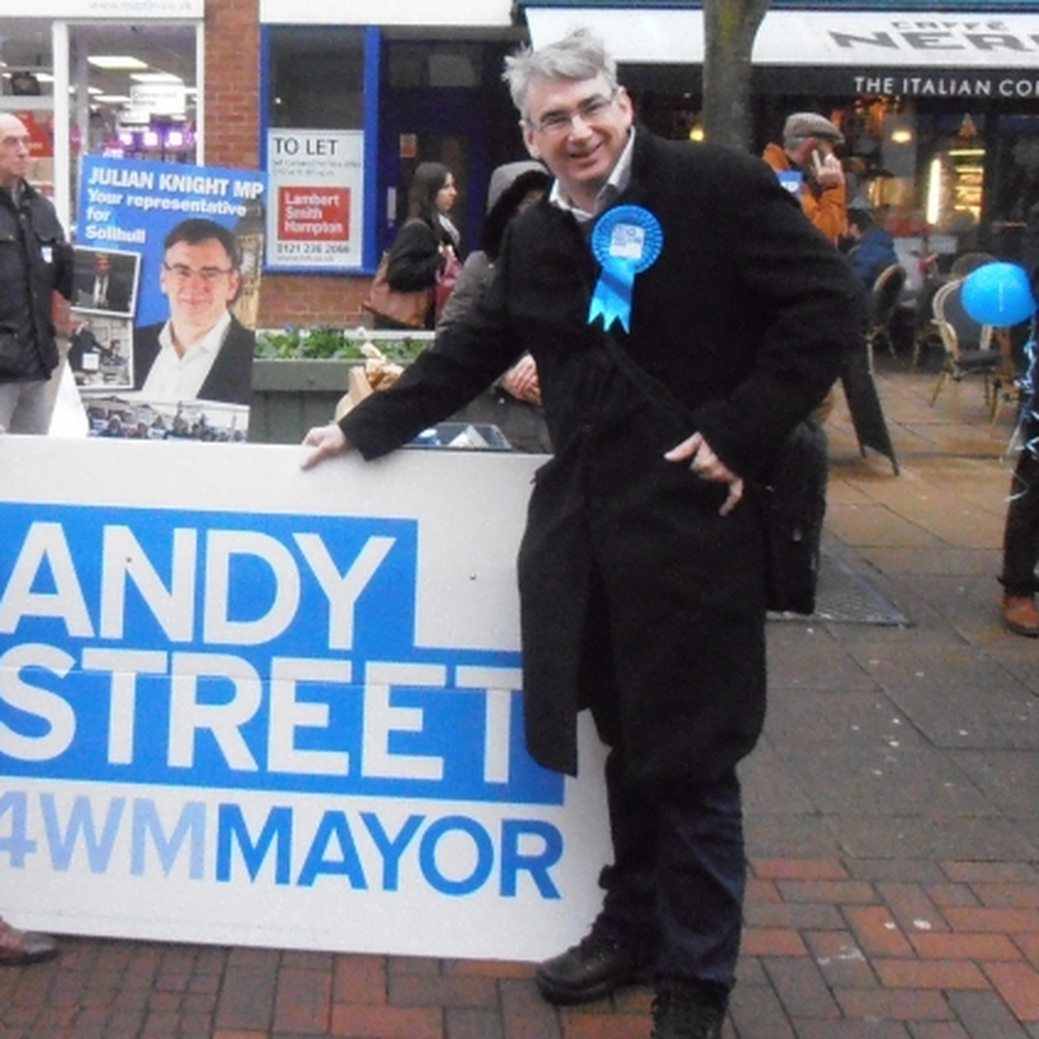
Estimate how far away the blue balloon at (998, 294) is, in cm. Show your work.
Edges: (959, 295), (1034, 295)
Physical size ≈ 29.1 cm
Size in the image = 1034 − 959 = 75 px
Focal length ≈ 1460 px
Depth = focal length × physical size / size in the image = 1460 × 29.1 / 75 = 566.5 cm
